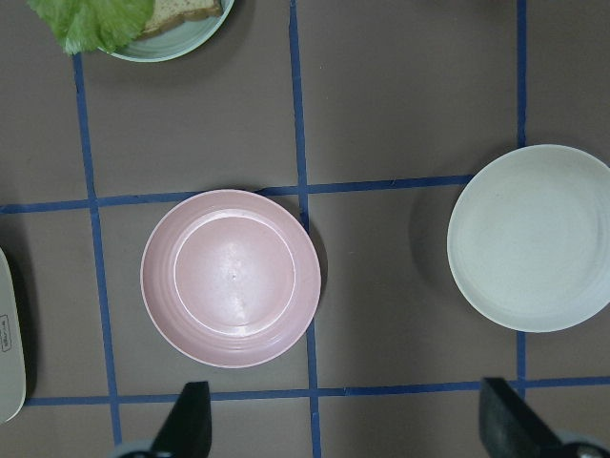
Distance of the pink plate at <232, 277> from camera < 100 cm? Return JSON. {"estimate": true}
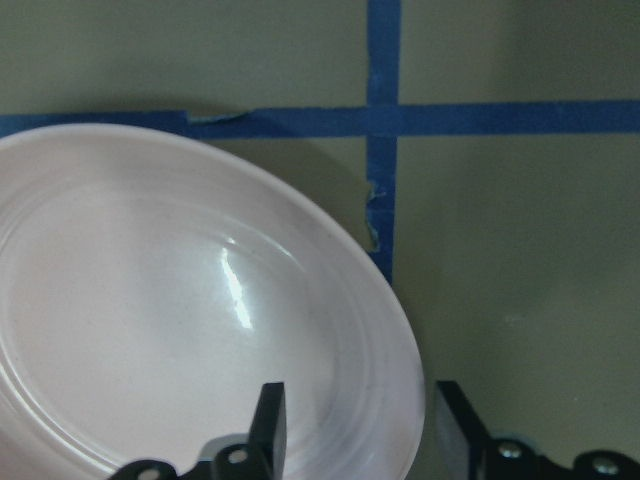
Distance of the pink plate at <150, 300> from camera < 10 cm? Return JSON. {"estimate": false}
